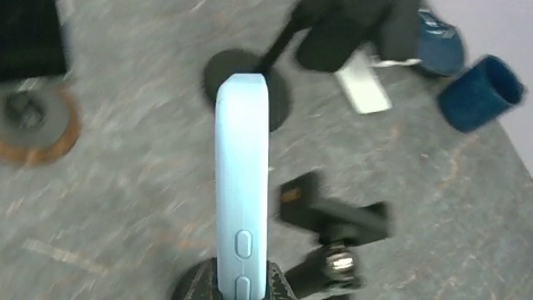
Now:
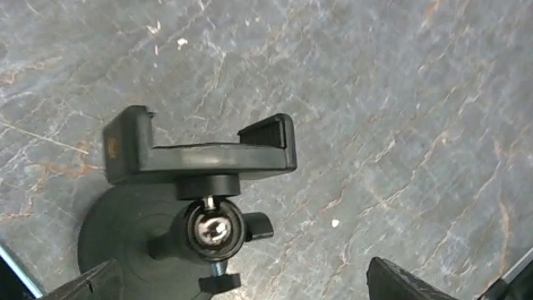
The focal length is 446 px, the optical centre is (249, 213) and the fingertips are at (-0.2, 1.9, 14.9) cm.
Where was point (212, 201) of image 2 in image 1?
[342, 241]
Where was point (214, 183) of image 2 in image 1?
[344, 230]
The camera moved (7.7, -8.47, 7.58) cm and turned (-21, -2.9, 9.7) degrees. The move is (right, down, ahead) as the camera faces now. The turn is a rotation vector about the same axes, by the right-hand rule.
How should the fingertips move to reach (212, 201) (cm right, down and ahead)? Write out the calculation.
Match in image 1: (342, 241)
Lens distortion: small
With the camera's turn undone = (342, 241) rotated by (21, 2.9, -9.7) degrees = (361, 54)
Shift in x = 361 - 212 = 149 px
Pixels from centre = 361 - 249 = 112 px
Depth = (focal length * move right - pixels from centre * move ahead) / shift = (446 * 7.7 - 112 * 7.58) / 149 = (3434.2 - 848.96) / 149 = 2585.24 / 149 = 17.4 cm
Right of the camera = (x - centre x) * depth / focal length = (212 - 249) * 17.4 / 446 = -1.4 cm
Down from the camera = (y - centre y) * depth / focal length = (201 - 213) * 17.4 / 446 = -0.5 cm
Offset = (right, down, depth) - fingertips = (-1.4, -0.5, 17.4) - (-0.2, 1.9, 14.9) = (-1.2, -2.4, 2.5) cm
Between the fingers? no
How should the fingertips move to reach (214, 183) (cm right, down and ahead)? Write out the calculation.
Match in image 1: (344, 230)
Lens distortion: small
With the camera's turn undone = (344, 230) rotated by (21, 2.9, -9.7) degrees = (362, 41)
Shift in x = 362 - 214 = 148 px
Pixels from centre = 362 - 249 = 113 px
Depth = (focal length * move right - pixels from centre * move ahead) / shift = (446 * 7.7 - 113 * 7.58) / 148 = (3434.2 - 856.54) / 148 = 2577.66 / 148 = 17.4 cm
Right of the camera = (x - centre x) * depth / focal length = (214 - 249) * 17.4 / 446 = -1.4 cm
Down from the camera = (y - centre y) * depth / focal length = (183 - 213) * 17.4 / 446 = -1.2 cm
Offset = (right, down, depth) - fingertips = (-1.4, -1.2, 17.4) - (-0.2, 1.9, 14.9) = (-1.2, -3.1, 2.5) cm
Between the fingers? no
